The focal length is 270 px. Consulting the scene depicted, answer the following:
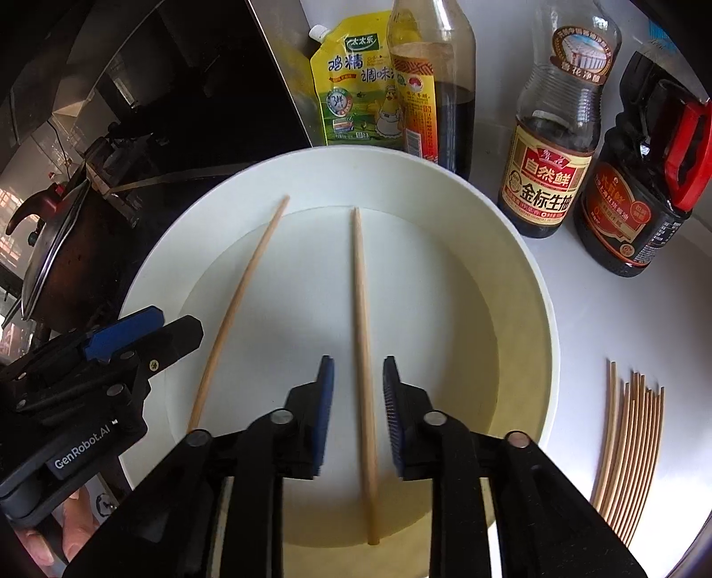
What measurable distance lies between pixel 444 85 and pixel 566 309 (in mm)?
193

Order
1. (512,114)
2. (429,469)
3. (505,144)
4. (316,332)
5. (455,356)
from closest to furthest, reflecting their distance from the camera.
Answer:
1. (429,469)
2. (455,356)
3. (316,332)
4. (512,114)
5. (505,144)

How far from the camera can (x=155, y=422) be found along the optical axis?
0.16 m

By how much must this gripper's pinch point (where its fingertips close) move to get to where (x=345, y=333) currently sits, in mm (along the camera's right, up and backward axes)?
(-9, 16, -48)

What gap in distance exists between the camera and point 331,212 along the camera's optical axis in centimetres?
22.4

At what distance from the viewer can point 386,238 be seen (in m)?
0.20

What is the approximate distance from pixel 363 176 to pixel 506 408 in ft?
0.60

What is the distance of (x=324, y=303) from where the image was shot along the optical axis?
0.622ft

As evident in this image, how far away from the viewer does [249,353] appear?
185 mm

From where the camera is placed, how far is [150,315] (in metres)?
0.14

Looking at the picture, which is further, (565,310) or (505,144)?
(505,144)

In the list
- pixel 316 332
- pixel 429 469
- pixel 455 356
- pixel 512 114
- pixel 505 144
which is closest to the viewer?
pixel 429 469

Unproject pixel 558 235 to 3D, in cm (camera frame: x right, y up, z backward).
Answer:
(18.8, 6.3, -20.1)

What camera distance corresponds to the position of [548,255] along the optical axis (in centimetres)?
19.5

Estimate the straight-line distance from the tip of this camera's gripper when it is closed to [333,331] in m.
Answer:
0.06

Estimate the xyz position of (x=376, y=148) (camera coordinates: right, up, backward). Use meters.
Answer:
(0.013, 0.106, -0.167)

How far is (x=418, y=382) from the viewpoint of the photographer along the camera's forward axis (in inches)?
6.12

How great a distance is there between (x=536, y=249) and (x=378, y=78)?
23.4 centimetres

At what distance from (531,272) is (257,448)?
13.0 cm

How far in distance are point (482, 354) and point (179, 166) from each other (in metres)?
0.55

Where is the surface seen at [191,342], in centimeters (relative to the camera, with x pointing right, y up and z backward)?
(-8.5, -2.0, -12.0)

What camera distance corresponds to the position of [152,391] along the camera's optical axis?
0.17 m

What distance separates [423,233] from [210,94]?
0.30 meters

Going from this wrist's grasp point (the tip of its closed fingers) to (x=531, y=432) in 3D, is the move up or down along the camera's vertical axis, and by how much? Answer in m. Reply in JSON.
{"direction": "down", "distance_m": 0.018}

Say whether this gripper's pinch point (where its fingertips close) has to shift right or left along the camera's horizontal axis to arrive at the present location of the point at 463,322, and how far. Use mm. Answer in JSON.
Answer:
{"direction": "right", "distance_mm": 65}

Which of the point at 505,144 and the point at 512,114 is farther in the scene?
the point at 505,144

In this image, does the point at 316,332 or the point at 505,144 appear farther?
the point at 505,144
